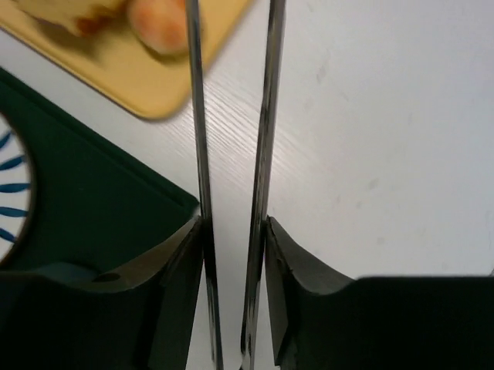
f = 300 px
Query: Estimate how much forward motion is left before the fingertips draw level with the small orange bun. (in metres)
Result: 0.195 meters
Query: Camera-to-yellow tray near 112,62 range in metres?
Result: 0.292 meters
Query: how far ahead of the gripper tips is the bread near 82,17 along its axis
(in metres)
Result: 0.194 meters
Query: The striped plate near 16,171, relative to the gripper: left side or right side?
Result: left
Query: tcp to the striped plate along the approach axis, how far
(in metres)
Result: 0.104 meters
